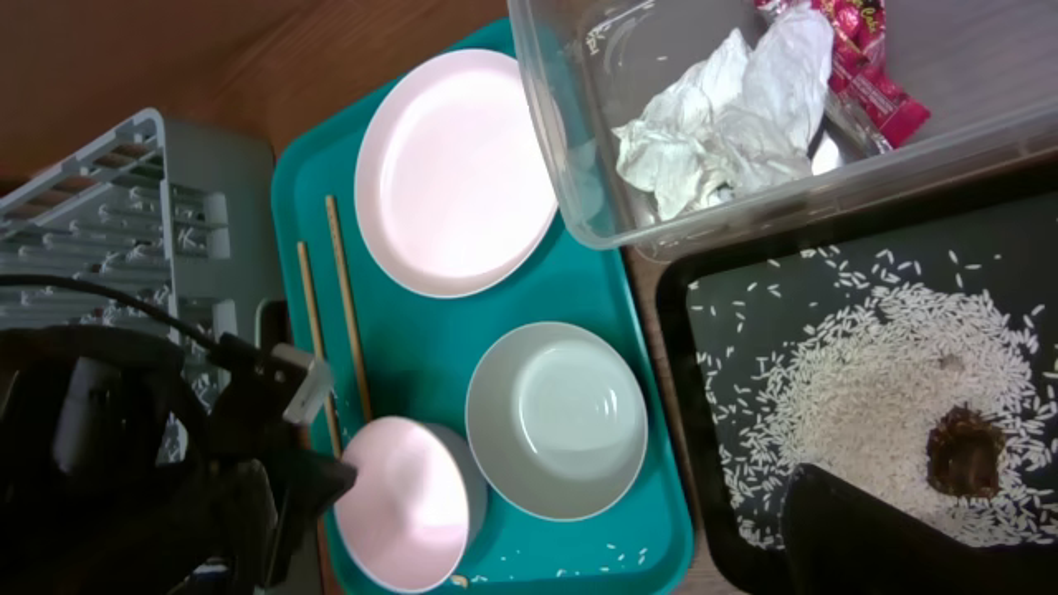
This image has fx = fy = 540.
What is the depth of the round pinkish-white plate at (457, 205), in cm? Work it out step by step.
True span ≈ 18.3 cm
Opposite edges: (415, 69), (479, 290)
Span in the image = √((479 − 415)² + (290 − 69)²) = 230 px
Distance from the camera = focal length × true span ÷ span in the image = 540 × 18.3 ÷ 230 = 43.0 cm
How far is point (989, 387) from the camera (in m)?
0.262
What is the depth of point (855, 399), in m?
0.288
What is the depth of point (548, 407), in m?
0.371
